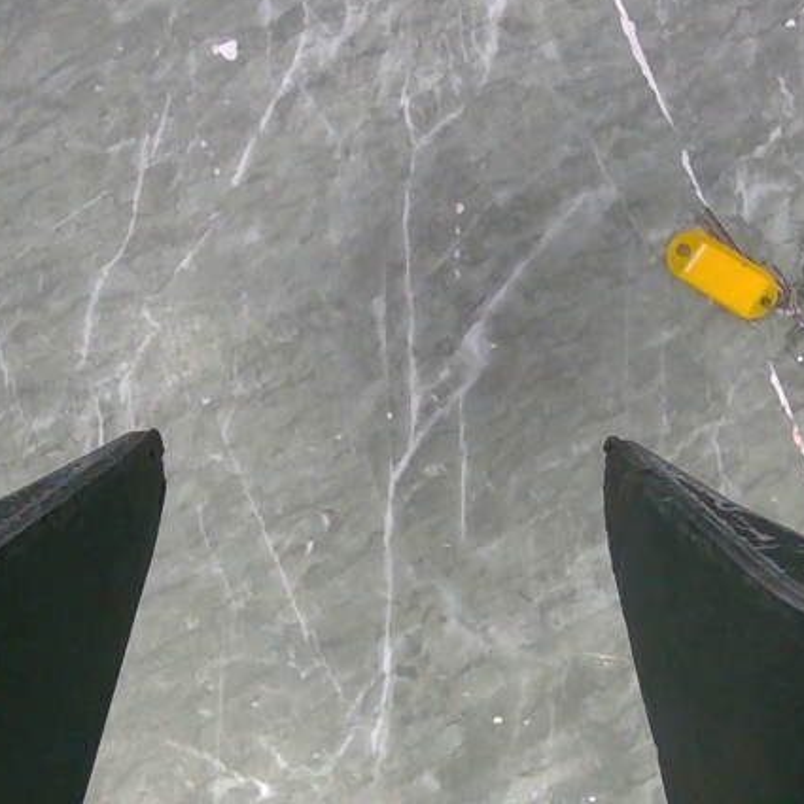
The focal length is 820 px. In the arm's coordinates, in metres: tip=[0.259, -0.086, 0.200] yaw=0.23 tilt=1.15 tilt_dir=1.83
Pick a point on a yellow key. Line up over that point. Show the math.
Yellow key: pixel (708, 265)
Going straight down, the gripper lands at: (422, 519)
Offset right in the picture ≈ 0.119 m
Offset up in the picture ≈ 0.105 m
Picture right, in the arm's axes = (cos(yaw), sin(yaw)) = (cos(0.23), sin(0.23)) = (0.974, 0.228)
Picture up, in the arm's axes = (-sin(yaw), cos(yaw)) = (-0.228, 0.974)
Move = offset right × picture right + offset up × picture up = 0.119 × (0.974, 0.228) + 0.105 × (-0.228, 0.974) = (0.092, 0.129) m
Target = tip + move = (0.259, -0.086) + (0.092, 0.129) = (0.351, 0.043) m
Length of the move = √(0.092² + 0.129²) = 0.158 m
Lined up to begin with (within 0.02 m)? 0.158 ≥ 0.02, so no
